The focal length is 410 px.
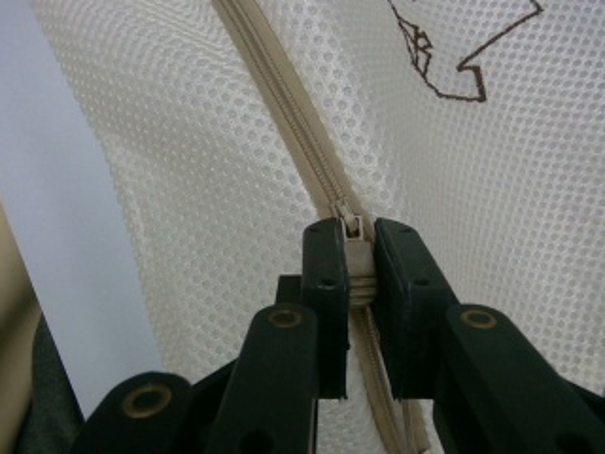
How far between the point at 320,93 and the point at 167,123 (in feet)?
0.138

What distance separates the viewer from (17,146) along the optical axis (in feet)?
0.609

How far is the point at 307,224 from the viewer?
3.85 inches

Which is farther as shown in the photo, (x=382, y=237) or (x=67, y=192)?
(x=67, y=192)

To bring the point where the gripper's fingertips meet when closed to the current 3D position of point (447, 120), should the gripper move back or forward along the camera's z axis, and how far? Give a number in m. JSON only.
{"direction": "forward", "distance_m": 0.049}

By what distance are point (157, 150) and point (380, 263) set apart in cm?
7.1

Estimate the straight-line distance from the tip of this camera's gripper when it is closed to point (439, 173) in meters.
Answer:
0.065

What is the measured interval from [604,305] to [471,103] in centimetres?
9.1

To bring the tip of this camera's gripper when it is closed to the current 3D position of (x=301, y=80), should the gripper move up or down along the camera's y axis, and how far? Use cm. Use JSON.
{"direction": "up", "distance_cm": 4.1}

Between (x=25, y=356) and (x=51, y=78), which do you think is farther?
(x=25, y=356)

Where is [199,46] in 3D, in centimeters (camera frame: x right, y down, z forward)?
(-2.7, -4.7, 10.8)

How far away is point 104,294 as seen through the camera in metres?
0.178

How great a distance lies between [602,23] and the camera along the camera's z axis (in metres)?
0.152

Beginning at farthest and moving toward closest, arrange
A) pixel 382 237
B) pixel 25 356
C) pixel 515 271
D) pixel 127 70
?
1. pixel 25 356
2. pixel 515 271
3. pixel 127 70
4. pixel 382 237

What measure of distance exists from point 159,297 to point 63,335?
0.266 feet

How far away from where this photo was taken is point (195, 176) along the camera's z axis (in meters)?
0.111

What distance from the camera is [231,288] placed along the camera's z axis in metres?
0.112

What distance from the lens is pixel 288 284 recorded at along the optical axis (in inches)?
3.38

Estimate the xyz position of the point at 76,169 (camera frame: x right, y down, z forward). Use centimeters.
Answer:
(-9.9, -2.5, 18.4)

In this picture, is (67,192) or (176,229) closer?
(176,229)

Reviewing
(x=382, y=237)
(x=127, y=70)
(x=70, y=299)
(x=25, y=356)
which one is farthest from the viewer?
(x=25, y=356)

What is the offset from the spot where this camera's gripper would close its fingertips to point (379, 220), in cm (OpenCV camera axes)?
(0.4, -0.8, -1.6)

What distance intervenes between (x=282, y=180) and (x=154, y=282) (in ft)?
0.195

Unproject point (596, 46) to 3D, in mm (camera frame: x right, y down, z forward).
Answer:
(114, -70, 153)

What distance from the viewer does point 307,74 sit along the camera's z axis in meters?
0.097

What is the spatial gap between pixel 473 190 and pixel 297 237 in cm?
9.1

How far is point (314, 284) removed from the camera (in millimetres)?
74
